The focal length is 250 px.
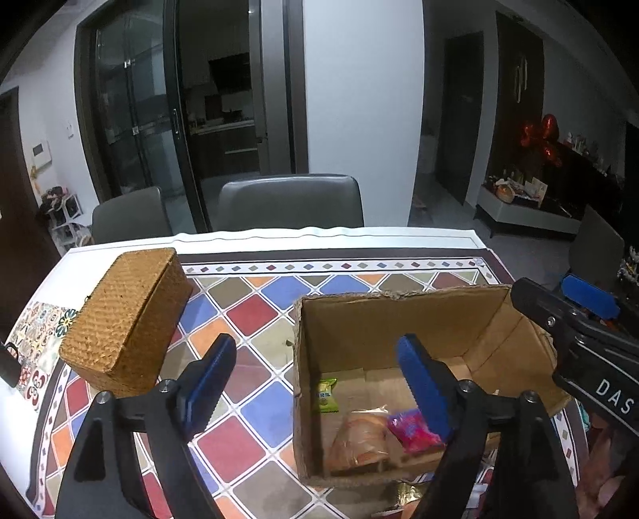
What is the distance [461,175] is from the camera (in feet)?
7.701

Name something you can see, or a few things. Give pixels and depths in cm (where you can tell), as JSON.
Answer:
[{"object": "small green packet", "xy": [327, 395], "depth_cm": 26.1}, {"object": "closed woven basket", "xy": [127, 314], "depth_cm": 26.3}, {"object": "pink snack packet", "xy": [413, 431], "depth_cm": 20.3}, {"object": "gold biscuit packet", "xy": [411, 493]}, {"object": "open cardboard box", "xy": [383, 330], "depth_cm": 23.6}, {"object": "worktop", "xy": [255, 239], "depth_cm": 55.5}]

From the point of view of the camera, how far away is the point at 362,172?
47.97 inches

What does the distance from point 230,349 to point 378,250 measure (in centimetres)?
44.7

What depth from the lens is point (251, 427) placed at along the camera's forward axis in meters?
0.245

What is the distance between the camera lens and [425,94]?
95.00 inches

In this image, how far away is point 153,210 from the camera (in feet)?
2.139

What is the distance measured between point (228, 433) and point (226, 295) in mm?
244

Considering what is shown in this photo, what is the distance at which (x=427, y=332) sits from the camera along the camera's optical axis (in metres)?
0.244

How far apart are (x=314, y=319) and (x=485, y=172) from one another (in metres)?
2.522

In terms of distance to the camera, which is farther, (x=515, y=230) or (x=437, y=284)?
(x=515, y=230)

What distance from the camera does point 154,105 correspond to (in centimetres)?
98.2

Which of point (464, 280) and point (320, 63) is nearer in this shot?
point (464, 280)

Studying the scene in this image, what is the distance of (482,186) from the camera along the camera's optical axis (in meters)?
1.887

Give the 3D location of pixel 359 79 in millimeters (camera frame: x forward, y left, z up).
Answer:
(891, -203, 908)

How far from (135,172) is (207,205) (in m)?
1.071

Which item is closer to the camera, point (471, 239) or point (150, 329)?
point (150, 329)

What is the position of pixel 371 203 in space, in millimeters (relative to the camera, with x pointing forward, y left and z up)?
(1339, -314, 386)
